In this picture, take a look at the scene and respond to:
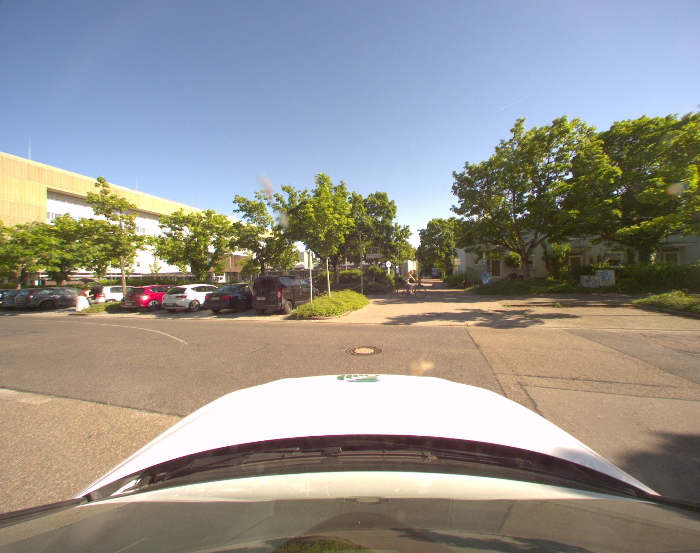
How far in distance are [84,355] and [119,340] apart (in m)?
1.57

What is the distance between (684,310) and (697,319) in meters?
1.19

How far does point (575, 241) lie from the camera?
2462 cm

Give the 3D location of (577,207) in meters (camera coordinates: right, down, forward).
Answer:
(11.37, -3.39, 13.38)

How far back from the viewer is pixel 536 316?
9.37m

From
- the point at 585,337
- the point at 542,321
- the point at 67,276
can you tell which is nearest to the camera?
the point at 585,337

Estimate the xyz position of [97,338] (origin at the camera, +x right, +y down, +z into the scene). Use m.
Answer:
(-7.54, 1.85, 7.69)

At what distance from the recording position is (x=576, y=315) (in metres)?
9.30

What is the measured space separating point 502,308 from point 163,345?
39.4ft

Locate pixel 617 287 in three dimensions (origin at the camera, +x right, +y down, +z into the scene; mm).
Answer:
(15112, 726, 15076)

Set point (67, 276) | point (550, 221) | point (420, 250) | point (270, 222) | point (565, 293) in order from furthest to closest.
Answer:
1. point (420, 250)
2. point (67, 276)
3. point (270, 222)
4. point (550, 221)
5. point (565, 293)

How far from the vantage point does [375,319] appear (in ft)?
32.5

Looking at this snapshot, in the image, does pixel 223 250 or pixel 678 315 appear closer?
pixel 678 315

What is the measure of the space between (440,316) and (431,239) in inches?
1601

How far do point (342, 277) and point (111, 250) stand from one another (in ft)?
51.4

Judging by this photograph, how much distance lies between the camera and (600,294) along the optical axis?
14.7 meters

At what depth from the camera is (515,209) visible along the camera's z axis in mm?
17968

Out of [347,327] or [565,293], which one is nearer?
[347,327]

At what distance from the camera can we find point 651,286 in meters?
14.7

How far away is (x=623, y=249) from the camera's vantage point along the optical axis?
20.3 meters

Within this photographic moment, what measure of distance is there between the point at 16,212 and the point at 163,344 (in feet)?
286

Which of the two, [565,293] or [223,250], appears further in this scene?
[223,250]

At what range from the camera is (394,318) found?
10.0 metres
